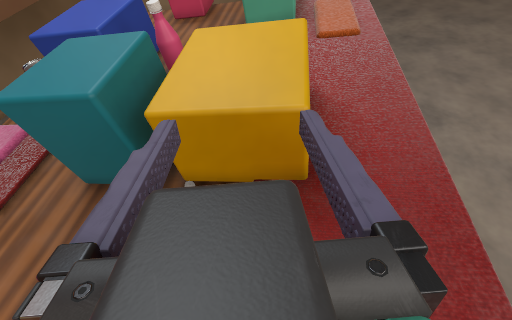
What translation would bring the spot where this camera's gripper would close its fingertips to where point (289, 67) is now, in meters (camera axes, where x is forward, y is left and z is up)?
(0.181, -0.058, 0.107)

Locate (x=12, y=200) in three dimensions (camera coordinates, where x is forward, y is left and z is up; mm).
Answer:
(480, 471, -78)

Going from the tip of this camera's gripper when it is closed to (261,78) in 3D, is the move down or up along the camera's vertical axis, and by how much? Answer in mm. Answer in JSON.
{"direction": "up", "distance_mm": 89}

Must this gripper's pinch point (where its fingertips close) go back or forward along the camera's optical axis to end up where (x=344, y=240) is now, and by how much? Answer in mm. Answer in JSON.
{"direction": "back", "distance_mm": 103}

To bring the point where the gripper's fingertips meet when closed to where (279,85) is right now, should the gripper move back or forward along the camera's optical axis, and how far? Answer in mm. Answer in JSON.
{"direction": "forward", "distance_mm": 157}

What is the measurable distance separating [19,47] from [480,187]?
370.9 centimetres

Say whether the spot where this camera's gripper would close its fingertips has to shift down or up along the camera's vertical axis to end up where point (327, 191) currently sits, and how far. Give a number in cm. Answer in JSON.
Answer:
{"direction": "down", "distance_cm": 3.7}

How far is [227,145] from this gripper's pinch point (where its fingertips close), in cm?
19.1

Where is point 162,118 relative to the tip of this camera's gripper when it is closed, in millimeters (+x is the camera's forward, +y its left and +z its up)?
(162, 113, 32)

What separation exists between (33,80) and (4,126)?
1.306 ft

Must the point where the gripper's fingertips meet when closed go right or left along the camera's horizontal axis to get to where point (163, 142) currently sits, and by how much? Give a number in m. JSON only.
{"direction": "left", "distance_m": 0.039}

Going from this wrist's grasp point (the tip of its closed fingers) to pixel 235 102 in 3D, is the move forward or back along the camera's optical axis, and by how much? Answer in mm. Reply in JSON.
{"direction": "forward", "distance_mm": 147}

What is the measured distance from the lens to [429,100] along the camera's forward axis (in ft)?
5.254

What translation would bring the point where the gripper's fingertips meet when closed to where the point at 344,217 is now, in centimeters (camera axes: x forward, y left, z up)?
(-7.1, -4.5, -4.5)

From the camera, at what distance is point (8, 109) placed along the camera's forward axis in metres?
0.335

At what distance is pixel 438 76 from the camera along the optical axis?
1741 millimetres

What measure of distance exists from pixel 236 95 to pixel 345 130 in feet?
0.766

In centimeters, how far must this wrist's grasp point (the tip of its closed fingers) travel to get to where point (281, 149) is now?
18.8

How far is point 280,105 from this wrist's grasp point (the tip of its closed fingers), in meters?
0.143

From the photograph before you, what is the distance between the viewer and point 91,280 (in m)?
0.058
